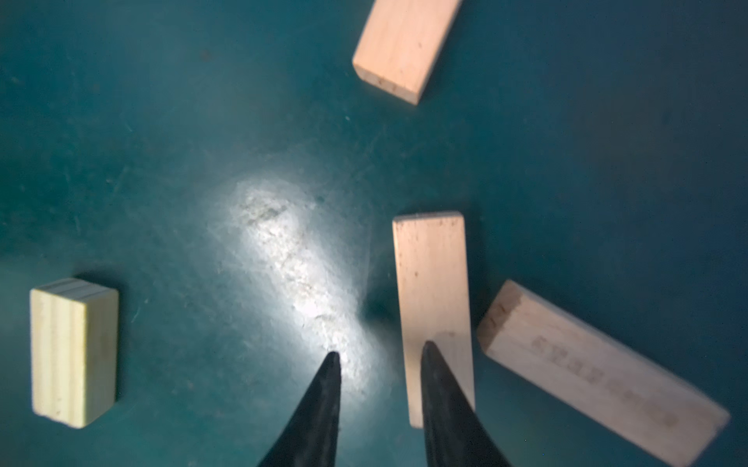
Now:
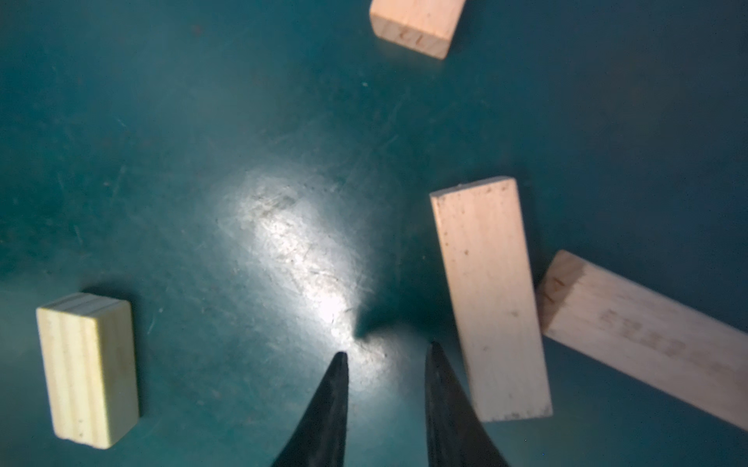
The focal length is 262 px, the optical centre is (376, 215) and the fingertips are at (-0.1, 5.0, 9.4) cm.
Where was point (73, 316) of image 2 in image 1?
[64, 299]
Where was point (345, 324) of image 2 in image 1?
[314, 329]
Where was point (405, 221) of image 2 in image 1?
[374, 240]
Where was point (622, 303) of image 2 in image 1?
[552, 332]
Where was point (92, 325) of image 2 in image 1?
[81, 309]
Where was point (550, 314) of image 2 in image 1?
[491, 336]
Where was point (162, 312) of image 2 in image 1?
[147, 303]
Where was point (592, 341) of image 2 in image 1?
[525, 363]
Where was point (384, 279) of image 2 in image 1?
[352, 291]
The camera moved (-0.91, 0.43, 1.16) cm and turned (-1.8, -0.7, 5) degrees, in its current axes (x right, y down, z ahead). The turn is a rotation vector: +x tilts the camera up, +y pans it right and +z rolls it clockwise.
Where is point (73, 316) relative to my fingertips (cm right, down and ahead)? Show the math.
In image 1: (64, 299)
Lens distortion: small
Without the rotation = (64, 299) rotated by (1.8, 0.7, -5) degrees = (83, 315)
Parallax in x = 83 - 73 = 10 px
Pixels from centre = 83 - 376 = -293 px
Depth = (focal length * move right - pixels from centre * move ahead) / parallax = (262 * (-0.91) - (-293) * 1.16) / 10 = (-238.42 - (-339.88)) / 10 = 101.46 / 10 = 10.1 cm
Right of the camera ~ -11.7 cm
Down from the camera ~ 3.7 cm
Offset = (right, down, depth) - fingertips = (-11.7, 3.7, 10.1) - (-0.1, 5.0, 9.4) = (-11.6, -1.3, 0.7) cm
Would closing now pinch that exact spot? no
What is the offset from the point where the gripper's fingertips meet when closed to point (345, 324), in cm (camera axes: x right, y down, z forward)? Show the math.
In image 1: (314, 329)
Lens distortion: small, but non-square pixels can throw off triangulation
Depth ~ 10.5 cm
Right of the camera ~ -1.2 cm
Down from the camera ~ 4.1 cm
Offset = (right, down, depth) - fingertips = (-1.2, 4.1, 10.5) - (-0.1, 5.0, 9.4) = (-1.1, -0.9, 1.1) cm
Would closing now pinch that exact spot? maybe
